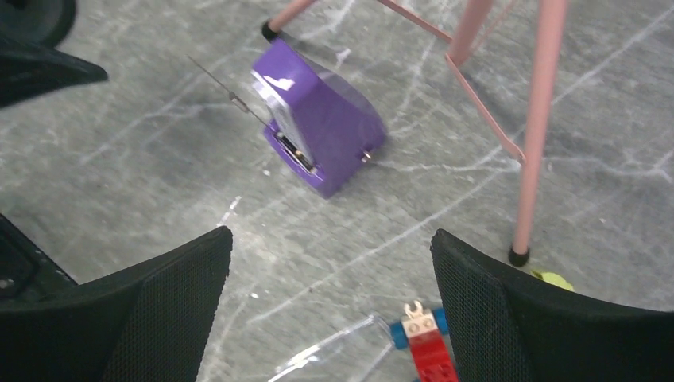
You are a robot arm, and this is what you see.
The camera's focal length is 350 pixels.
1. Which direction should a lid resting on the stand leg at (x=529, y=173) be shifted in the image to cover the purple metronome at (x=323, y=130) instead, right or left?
Left
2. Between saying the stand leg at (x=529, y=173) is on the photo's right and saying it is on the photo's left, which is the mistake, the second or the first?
The second
